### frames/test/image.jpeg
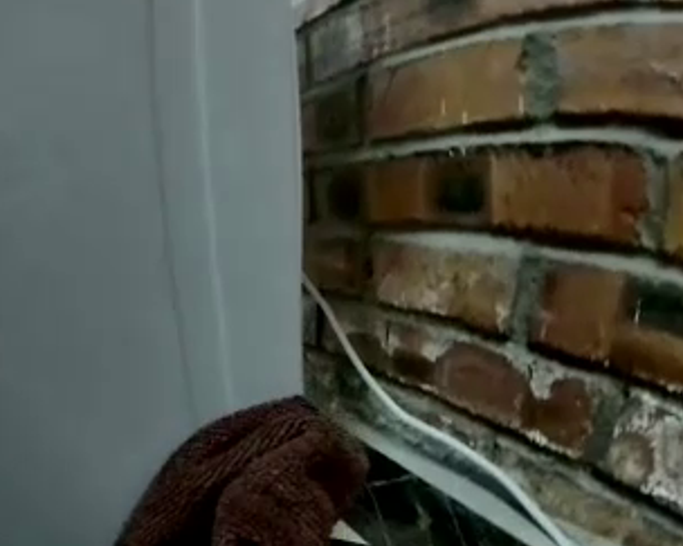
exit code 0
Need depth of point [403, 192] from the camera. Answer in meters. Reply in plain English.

Around 0.24 m.

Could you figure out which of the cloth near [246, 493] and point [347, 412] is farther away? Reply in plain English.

Point [347, 412] is deeper.

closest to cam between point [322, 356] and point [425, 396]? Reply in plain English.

Looks like point [425, 396].

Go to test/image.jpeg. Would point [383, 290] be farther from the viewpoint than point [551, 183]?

yes

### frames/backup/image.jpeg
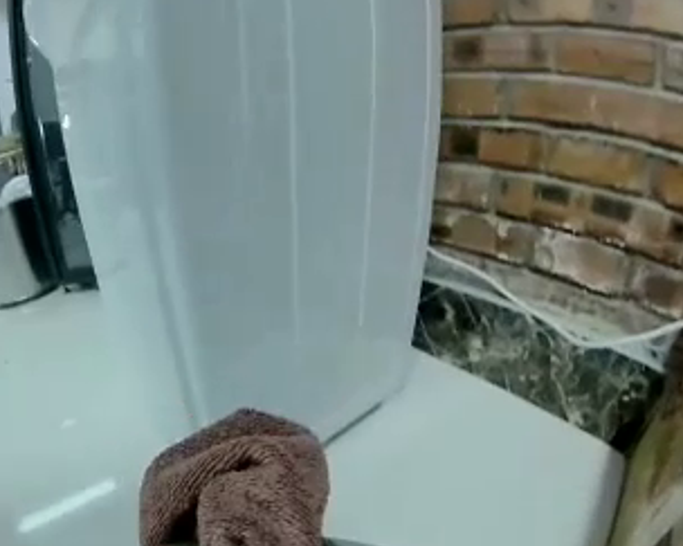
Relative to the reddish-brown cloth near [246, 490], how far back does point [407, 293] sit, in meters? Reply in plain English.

Depth difference is 0.31 m.

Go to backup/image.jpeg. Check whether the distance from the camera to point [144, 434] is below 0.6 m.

yes

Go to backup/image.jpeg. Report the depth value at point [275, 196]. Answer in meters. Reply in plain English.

0.22 m from the camera.

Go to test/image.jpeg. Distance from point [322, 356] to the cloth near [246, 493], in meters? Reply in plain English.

Roughly 0.25 m.

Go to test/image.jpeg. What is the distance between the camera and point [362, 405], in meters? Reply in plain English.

Looks like 0.28 m.

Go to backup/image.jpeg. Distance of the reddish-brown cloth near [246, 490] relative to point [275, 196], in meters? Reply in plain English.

My estimate is 0.18 m.

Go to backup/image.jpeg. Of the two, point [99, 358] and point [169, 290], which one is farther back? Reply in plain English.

That's point [99, 358].

